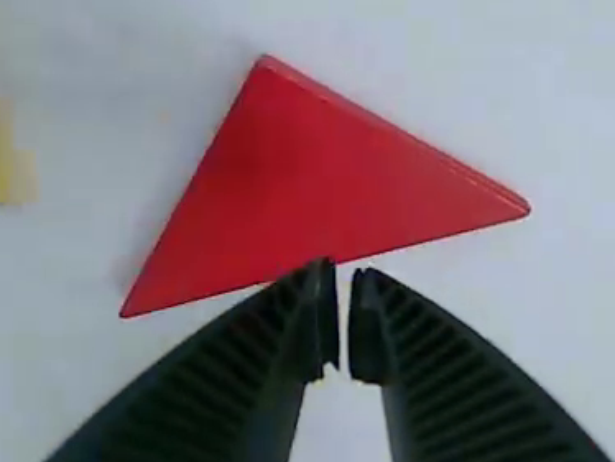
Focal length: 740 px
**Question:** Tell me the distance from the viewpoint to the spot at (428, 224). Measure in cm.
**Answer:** 15.8

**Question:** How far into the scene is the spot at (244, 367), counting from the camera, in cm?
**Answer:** 10.4

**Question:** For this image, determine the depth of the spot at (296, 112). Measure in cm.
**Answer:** 15.1

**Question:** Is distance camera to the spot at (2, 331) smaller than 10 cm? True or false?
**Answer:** false

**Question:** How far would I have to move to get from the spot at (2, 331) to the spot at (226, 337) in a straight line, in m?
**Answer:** 0.093

